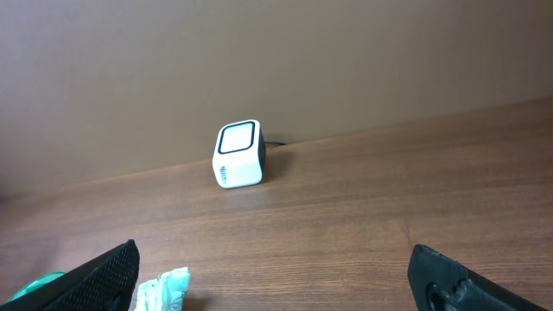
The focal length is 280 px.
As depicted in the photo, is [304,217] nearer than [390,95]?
Yes

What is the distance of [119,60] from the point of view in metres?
0.602

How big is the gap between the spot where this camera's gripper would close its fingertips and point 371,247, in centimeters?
26.1

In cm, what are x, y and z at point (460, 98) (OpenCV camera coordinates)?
(36.5, -11.0, 54.3)

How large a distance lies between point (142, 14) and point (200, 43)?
0.409 ft

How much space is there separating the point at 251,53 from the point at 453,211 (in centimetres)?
43.6

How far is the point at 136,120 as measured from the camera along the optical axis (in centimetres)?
66.7

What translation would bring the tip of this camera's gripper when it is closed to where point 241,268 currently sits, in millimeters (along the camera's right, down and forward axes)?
(-40, 106, 250)

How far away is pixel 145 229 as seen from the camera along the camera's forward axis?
0.481 meters

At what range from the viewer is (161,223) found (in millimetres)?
487

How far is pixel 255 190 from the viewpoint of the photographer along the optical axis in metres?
0.503

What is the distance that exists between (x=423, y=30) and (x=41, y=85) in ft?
2.747

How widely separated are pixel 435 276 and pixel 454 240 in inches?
10.65

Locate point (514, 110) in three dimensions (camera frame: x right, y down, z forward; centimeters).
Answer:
(44.2, -8.1, 50.9)

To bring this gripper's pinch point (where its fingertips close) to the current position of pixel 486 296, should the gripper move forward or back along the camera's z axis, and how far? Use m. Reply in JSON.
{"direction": "back", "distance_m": 0.033}

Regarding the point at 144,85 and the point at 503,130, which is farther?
the point at 144,85

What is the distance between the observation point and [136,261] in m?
0.094

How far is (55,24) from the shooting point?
583 millimetres

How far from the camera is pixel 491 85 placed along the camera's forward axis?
52.5 cm

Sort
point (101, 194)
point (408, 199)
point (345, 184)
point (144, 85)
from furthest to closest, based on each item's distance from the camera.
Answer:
1. point (101, 194)
2. point (144, 85)
3. point (345, 184)
4. point (408, 199)

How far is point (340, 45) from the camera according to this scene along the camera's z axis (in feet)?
1.732

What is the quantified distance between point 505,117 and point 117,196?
0.799m

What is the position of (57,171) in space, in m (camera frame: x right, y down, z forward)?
(-0.609, 0.048, 0.781)

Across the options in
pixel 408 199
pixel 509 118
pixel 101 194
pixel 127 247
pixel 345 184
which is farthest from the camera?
pixel 101 194

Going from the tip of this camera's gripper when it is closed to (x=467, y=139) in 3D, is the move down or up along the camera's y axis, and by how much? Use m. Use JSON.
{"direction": "up", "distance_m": 0.060}

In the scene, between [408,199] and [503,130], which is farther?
[503,130]

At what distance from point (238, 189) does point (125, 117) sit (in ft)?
1.185
